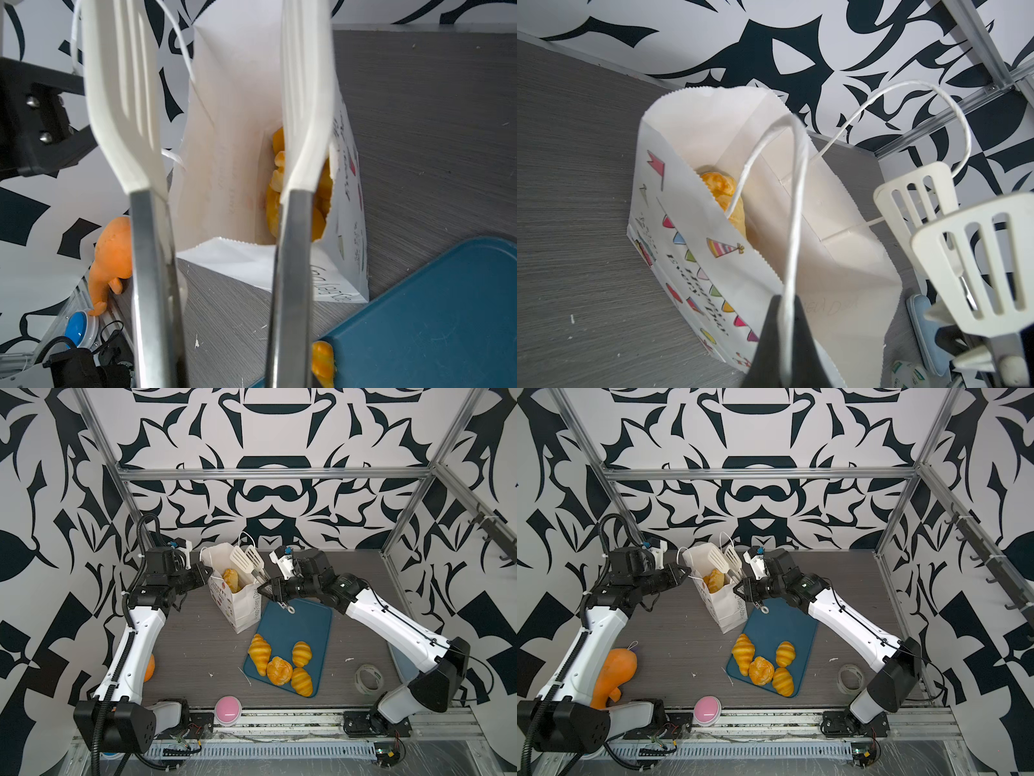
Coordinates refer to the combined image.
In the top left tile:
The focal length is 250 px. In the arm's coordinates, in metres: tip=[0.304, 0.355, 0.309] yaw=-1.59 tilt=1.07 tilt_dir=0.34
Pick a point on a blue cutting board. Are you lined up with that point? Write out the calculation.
Blue cutting board: pixel (469, 337)
Spot straight below the gripper: (351, 357)
Error right in the picture ≈ 0.116 m
Error up in the picture ≈ 0.016 m
Picture right, in the arm's axes = (cos(yaw), sin(yaw)) = (cos(-1.59), sin(-1.59)) = (-0.019, -1.000)
Picture up, in the arm's axes = (-sin(yaw), cos(yaw)) = (1.000, -0.019)
Move = error right * picture right + error up * picture up = 0.116 * (-0.019, -1.000) + 0.016 * (1.000, -0.019) = (0.014, -0.116) m
Target = tip + move = (0.304, 0.355) + (0.014, -0.116) = (0.318, 0.239) m
Distance to move = sqrt(0.014^2 + (-0.116)^2) = 0.117 m
Lined up (within 0.02 m)? 0.117 >= 0.02, so no
